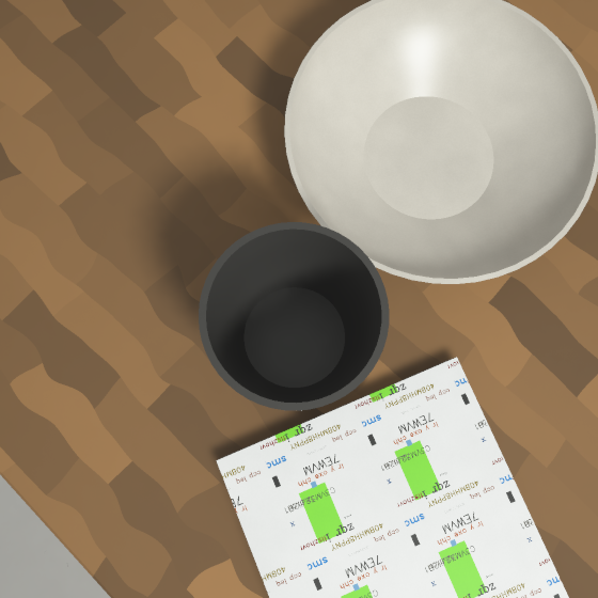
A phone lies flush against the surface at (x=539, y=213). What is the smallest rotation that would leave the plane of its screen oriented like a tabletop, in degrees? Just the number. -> 41
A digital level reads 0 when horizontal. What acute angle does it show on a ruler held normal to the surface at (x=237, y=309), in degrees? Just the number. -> 12
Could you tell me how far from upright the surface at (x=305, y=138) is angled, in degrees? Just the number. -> 45
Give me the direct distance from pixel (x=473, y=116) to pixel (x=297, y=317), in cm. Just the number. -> 16
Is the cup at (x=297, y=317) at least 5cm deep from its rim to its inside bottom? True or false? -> true
